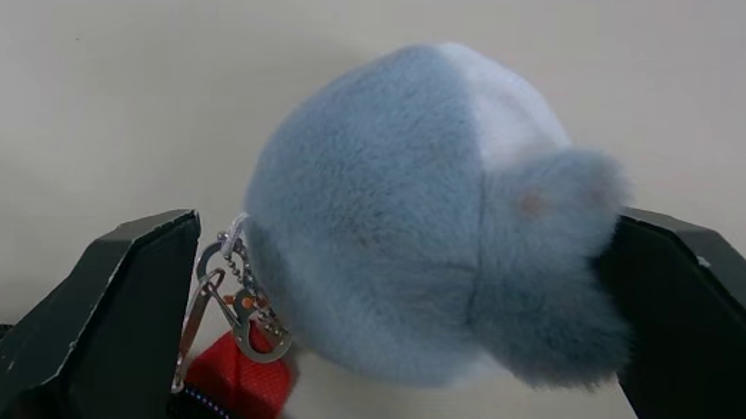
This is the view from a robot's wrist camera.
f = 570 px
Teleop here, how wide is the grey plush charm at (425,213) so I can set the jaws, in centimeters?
6.2 centimeters
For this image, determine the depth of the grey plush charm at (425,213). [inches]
3.4 inches
